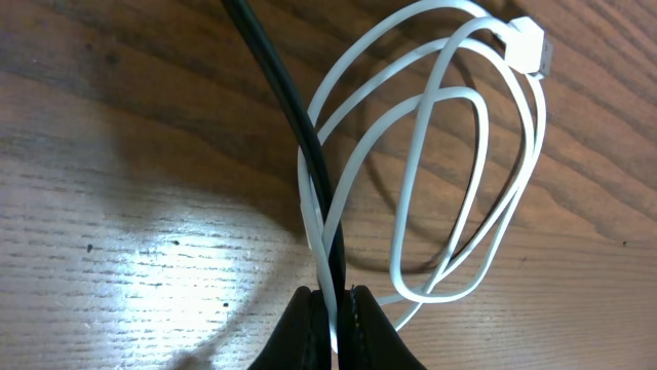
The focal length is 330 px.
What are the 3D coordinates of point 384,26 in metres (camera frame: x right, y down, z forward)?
(0.015, -0.045, 0.095)

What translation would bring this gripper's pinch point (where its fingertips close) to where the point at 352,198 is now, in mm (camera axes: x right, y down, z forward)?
(8, -29, 19)

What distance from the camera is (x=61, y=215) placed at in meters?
0.085

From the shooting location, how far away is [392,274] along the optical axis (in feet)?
0.422

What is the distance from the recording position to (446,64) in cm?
10.0

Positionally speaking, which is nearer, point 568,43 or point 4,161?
point 4,161

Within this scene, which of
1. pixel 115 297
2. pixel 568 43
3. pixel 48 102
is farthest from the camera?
pixel 568 43

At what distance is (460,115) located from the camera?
11.8cm

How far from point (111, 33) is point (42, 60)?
15mm

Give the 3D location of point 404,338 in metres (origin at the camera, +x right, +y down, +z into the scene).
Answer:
(0.034, 0.071, 0.154)

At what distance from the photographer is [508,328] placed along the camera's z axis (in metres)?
0.184

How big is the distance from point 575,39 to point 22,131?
6.90 inches

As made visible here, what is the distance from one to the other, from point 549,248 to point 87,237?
19.6 centimetres

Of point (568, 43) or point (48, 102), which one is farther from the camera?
point (568, 43)

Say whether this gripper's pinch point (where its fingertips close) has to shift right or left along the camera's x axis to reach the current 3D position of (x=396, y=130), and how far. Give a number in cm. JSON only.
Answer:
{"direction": "right", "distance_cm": 2.3}

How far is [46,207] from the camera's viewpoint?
0.083 meters

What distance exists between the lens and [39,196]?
0.082 metres

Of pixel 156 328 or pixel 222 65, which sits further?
pixel 156 328

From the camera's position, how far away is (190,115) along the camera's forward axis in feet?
0.286

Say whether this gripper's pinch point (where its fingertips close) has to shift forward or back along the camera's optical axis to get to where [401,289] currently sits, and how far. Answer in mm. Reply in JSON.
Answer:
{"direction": "forward", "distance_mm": 36}

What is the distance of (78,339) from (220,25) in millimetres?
100

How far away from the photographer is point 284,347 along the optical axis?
61 millimetres

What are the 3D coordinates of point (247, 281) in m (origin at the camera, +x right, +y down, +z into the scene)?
(-0.028, 0.032, 0.112)

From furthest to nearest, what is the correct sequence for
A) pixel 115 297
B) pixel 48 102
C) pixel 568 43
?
pixel 568 43 > pixel 115 297 > pixel 48 102

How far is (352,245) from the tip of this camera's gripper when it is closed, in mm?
31

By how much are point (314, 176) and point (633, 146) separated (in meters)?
0.172

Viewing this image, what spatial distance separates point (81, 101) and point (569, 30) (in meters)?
0.158
